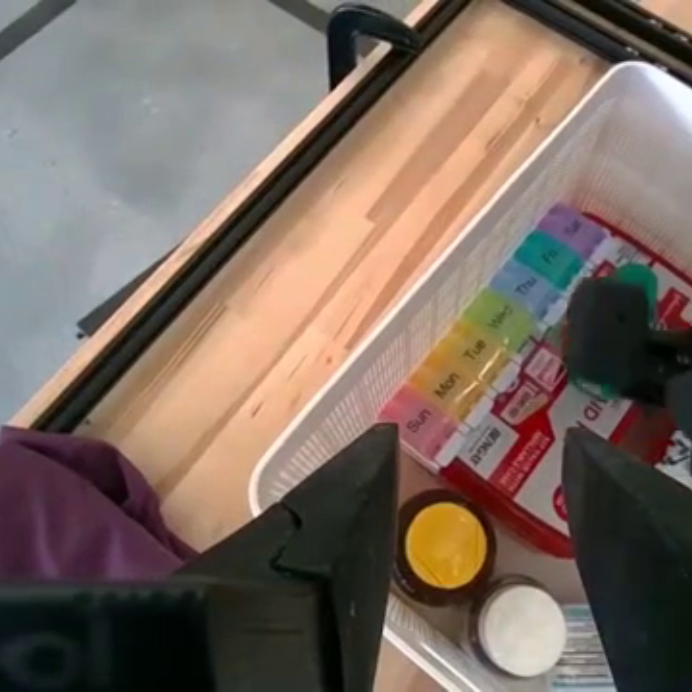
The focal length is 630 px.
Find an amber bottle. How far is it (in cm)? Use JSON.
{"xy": [444, 548], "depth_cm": 36.3}
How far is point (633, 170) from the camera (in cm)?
47.0
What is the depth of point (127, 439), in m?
0.497
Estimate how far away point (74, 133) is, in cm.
150.7
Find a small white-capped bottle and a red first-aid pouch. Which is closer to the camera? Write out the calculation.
Small white-capped bottle: at (519, 629), depth ~ 36.7 cm
Red first-aid pouch: at (535, 416), depth ~ 44.8 cm
Compare the depths: 36.7 < 44.8
Answer: small white-capped bottle
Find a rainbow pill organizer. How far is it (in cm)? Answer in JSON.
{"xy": [485, 331], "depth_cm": 44.2}
